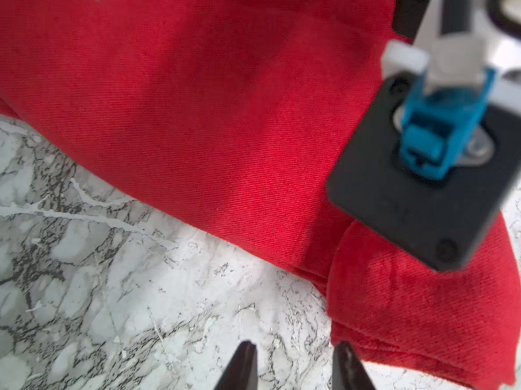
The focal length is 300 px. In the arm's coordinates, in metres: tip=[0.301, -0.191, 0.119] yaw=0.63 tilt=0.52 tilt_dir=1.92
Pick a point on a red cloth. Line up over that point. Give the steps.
Red cloth: pixel (181, 43)
Where the gripper would land: (264, 270)
Offset right in the picture ≈ -0.051 m
Offset up in the picture ≈ 0.131 m
Picture right, in the arm's axes = (cos(yaw), sin(yaw)) = (cos(0.63), sin(0.63)) = (0.808, 0.589)
Picture up, in the arm's axes = (-sin(yaw), cos(yaw)) = (-0.589, 0.808)
Move = offset right × picture right + offset up × picture up = -0.051 × (0.808, 0.589) + 0.131 × (-0.589, 0.808) = (-0.118, 0.076) m
Goal = tip + move = (0.301, -0.191) + (-0.118, 0.076) = (0.183, -0.115) m
Length of the move = √((-0.118)² + 0.076²) = 0.140 m
Lined up before moving (within 0.02 m)? 0.140 ≥ 0.02, so no
